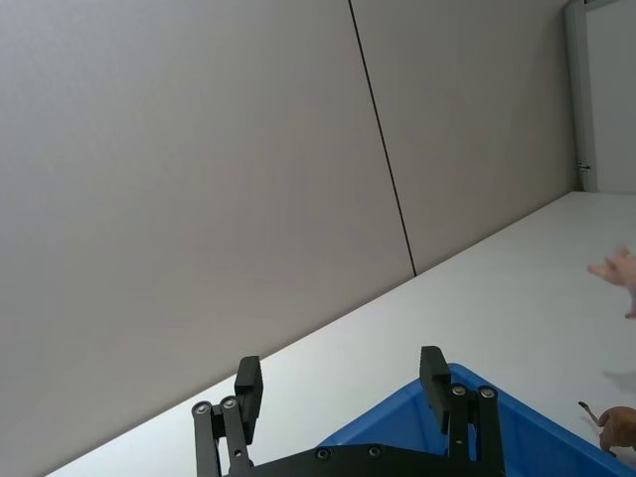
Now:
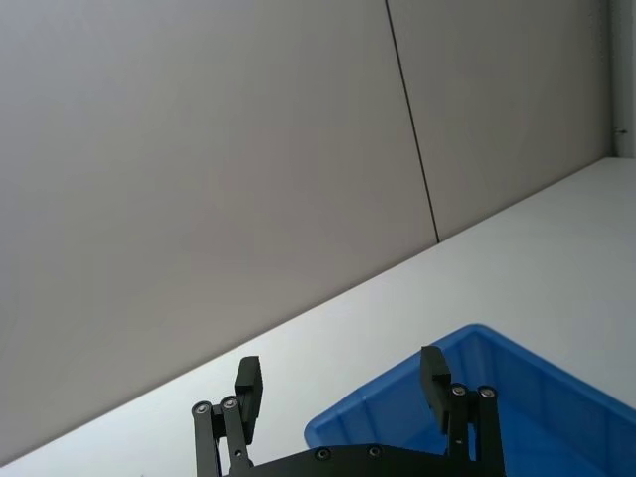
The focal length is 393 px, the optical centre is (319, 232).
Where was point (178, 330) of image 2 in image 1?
[149, 371]
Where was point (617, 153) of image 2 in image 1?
[583, 188]
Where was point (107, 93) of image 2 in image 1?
[82, 131]
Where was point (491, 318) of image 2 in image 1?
[466, 354]
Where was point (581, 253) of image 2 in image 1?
[551, 287]
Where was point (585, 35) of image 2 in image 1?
[546, 79]
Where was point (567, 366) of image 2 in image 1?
[542, 403]
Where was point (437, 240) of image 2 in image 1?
[414, 273]
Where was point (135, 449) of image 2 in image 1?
out of view
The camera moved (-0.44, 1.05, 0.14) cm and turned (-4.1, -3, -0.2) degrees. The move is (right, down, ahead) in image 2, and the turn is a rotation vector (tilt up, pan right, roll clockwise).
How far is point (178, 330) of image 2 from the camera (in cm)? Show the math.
Match in image 1: (149, 371)
Lens distortion: small
Corrected for the turn = (149, 371) rotated by (4.1, 3, 0.2) degrees = (176, 337)
Shift in y = 337 - 330 = 7 px, too small to triangulate
Depth by eye ≈ 50.3 cm
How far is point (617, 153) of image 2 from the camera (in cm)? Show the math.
Match in image 1: (583, 188)
Lens distortion: small
Corrected for the turn = (583, 188) rotated by (4.1, 3, 0.2) degrees = (617, 158)
Shift in y = 158 - 153 = 5 px, too small to triangulate
Depth by eye ≈ 75.4 cm
